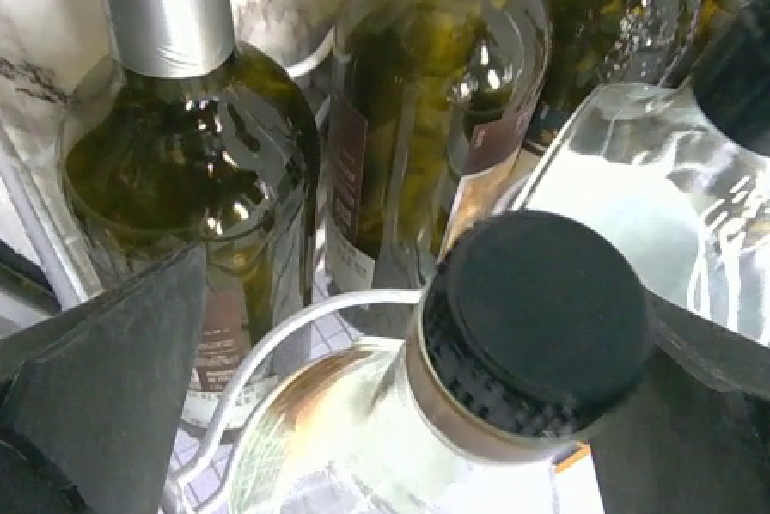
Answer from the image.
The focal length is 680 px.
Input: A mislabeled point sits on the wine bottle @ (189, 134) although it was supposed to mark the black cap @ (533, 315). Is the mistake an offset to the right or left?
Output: left
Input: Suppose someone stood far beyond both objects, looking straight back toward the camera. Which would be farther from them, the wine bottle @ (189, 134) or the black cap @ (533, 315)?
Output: the black cap
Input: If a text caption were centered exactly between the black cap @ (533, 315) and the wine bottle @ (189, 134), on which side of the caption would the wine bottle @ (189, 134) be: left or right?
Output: left
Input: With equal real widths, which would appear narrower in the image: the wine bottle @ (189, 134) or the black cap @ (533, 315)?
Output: the wine bottle
